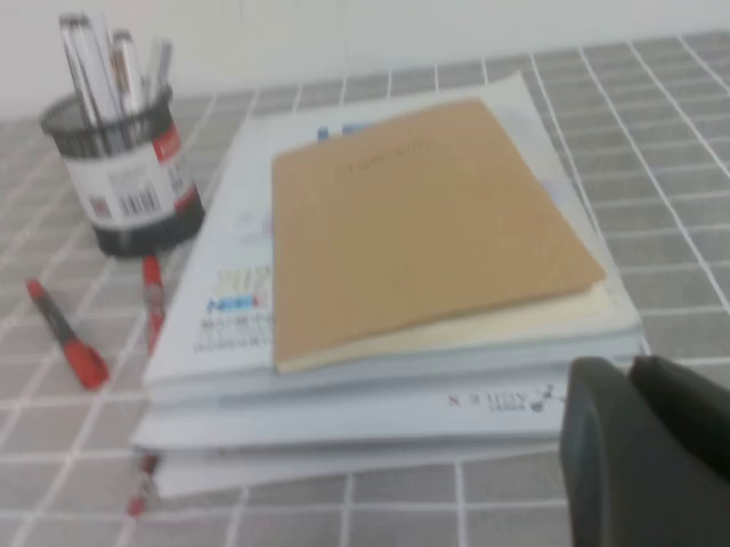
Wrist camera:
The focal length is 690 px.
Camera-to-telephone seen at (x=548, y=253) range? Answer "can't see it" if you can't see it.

can't see it

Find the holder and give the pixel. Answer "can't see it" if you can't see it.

(x=126, y=184)

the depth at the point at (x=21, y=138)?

Its depth is about 72.4 centimeters.

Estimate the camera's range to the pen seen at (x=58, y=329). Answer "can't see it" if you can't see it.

The pen seen at (x=58, y=329) sits about 41.1 centimeters away.

